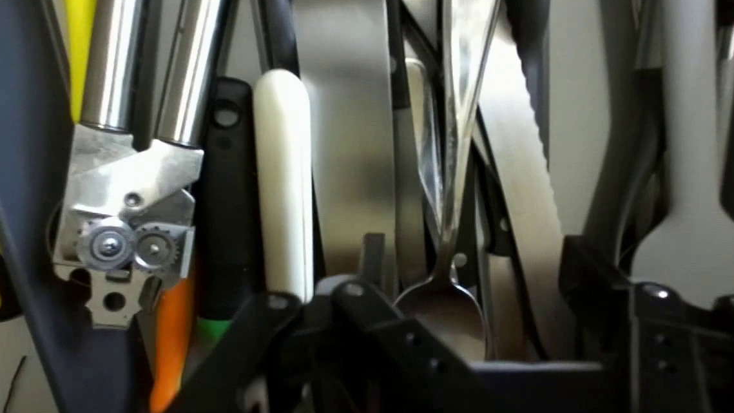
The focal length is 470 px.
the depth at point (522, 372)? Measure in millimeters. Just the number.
94
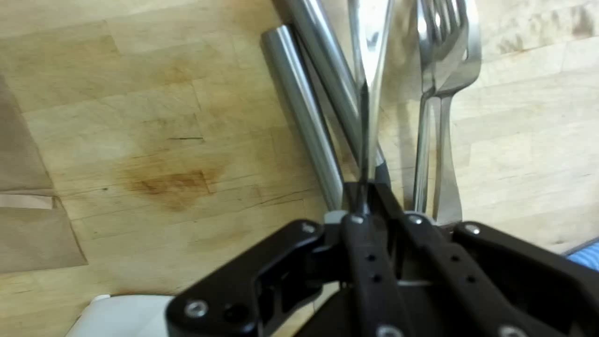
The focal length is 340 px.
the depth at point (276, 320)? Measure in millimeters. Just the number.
107
